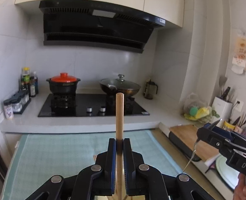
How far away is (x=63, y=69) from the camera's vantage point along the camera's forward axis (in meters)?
1.034

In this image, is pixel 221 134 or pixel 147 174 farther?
pixel 221 134

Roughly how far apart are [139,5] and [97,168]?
94.2 cm

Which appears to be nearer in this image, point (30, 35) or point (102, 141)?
point (102, 141)

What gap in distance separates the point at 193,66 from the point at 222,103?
36.5cm

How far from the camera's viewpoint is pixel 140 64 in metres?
1.272

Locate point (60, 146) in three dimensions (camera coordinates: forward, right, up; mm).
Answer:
(537, -299, -218)

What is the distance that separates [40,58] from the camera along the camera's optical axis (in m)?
0.918

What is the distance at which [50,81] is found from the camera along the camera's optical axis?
29.69 inches

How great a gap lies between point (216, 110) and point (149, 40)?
2.990 ft

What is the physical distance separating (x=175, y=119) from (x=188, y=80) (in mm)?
330

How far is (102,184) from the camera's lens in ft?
0.211

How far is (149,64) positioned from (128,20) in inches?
22.00

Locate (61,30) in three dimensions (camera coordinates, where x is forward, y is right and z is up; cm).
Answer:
(79.1, -45.5, 53.0)

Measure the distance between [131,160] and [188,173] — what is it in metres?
0.586

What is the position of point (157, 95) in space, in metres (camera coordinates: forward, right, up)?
(1.221, 0.338, 0.048)

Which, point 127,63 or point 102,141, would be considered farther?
point 127,63

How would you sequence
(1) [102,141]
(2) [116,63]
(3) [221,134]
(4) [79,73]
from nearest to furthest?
(3) [221,134]
(1) [102,141]
(4) [79,73]
(2) [116,63]

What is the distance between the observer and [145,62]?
4.216 ft

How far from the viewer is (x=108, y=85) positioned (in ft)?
2.826

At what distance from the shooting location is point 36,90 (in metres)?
0.933

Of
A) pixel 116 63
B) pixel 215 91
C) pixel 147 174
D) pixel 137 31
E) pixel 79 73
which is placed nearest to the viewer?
pixel 147 174

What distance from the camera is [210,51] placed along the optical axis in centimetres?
81.8
